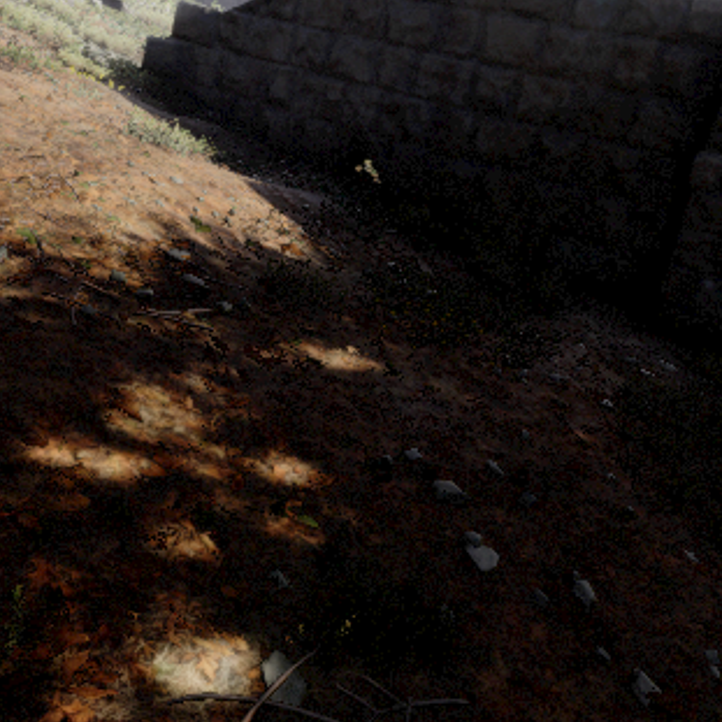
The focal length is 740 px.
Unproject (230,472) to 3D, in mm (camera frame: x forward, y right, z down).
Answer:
(2477, -397, 345)

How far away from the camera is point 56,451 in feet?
7.27

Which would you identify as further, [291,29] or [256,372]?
[291,29]

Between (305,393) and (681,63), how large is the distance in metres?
5.04

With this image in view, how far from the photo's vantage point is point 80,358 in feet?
8.81

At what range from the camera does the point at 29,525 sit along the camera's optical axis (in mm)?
1873

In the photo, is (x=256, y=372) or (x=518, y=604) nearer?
(x=518, y=604)

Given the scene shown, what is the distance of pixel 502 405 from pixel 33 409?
2.22 metres

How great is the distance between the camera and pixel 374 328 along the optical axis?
4270 millimetres

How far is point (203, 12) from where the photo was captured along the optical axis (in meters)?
8.87

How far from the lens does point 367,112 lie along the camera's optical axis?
7882mm

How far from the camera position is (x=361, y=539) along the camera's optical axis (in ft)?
7.91

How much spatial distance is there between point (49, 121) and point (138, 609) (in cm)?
409

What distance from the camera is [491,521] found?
274cm

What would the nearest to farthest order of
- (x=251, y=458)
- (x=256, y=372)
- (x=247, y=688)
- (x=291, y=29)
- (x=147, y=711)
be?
(x=147, y=711) → (x=247, y=688) → (x=251, y=458) → (x=256, y=372) → (x=291, y=29)

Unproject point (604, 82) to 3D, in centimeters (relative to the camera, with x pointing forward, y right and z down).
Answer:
(650, 227, -260)

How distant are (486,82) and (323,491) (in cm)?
574

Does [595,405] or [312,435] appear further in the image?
[595,405]

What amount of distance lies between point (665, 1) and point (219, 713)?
262 inches

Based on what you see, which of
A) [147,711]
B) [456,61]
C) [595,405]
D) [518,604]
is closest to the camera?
[147,711]

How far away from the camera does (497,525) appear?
273 centimetres

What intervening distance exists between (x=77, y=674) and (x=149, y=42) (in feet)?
30.2

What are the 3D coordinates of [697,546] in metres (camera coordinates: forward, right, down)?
(2.84, 1.34, 0.73)
